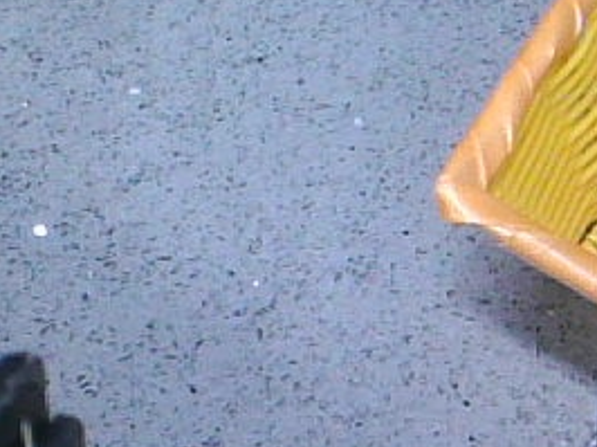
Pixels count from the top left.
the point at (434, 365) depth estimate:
337 mm
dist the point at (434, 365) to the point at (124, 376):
93 mm
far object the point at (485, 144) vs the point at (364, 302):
the point at (364, 302)
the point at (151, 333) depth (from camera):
342 mm
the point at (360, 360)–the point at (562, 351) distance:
61 mm
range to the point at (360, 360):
338 mm
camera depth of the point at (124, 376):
335 mm
